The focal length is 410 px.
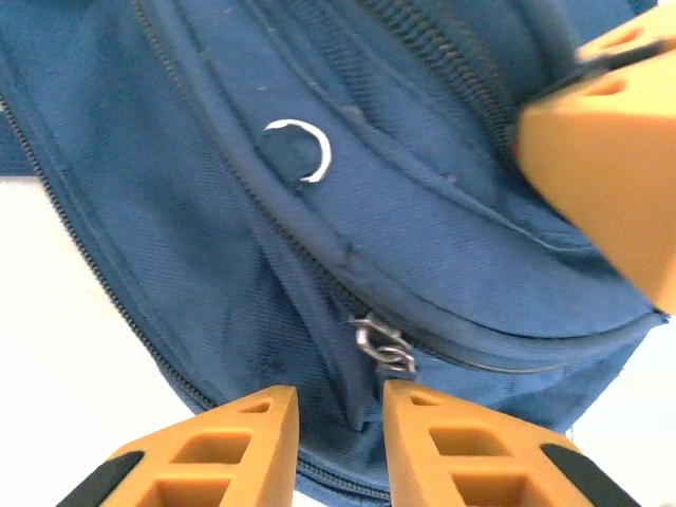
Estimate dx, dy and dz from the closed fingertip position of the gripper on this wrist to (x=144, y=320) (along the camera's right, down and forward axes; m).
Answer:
(-0.052, -0.015, 0.017)

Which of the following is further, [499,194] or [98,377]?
[98,377]

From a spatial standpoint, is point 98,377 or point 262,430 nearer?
point 262,430

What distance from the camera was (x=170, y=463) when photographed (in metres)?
0.06

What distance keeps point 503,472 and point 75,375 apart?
16.3 centimetres

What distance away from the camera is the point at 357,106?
0.246 feet

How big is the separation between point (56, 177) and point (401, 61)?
0.365 ft

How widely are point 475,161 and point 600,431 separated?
0.28 m

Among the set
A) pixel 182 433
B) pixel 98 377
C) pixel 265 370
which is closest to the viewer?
pixel 182 433

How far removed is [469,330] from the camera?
8.3 centimetres

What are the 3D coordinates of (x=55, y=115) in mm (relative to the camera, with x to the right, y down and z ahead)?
(-88, -43, 129)

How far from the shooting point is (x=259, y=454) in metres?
0.06

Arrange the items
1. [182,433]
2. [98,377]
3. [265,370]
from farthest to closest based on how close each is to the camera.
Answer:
[98,377]
[265,370]
[182,433]

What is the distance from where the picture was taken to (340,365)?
93 millimetres

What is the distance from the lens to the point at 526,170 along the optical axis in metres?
0.08

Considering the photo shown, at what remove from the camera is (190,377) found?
10.8 cm

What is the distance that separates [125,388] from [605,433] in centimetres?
29.6

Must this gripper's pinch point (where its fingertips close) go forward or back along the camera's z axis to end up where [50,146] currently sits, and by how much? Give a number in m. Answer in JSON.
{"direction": "forward", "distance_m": 0.034}

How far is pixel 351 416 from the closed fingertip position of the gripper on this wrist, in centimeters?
0.7

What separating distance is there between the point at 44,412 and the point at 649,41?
20.7cm

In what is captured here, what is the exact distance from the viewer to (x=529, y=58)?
69mm

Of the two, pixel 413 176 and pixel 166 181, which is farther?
pixel 166 181

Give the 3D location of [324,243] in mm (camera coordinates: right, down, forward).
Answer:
(-2, -1, 76)

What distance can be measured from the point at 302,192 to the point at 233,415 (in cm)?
4.3

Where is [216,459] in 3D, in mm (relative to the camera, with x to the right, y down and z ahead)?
(-21, 38, 74)

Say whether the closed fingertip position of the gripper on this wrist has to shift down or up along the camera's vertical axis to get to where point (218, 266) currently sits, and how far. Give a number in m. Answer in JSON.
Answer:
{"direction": "up", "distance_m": 0.030}

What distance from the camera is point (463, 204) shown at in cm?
8.1
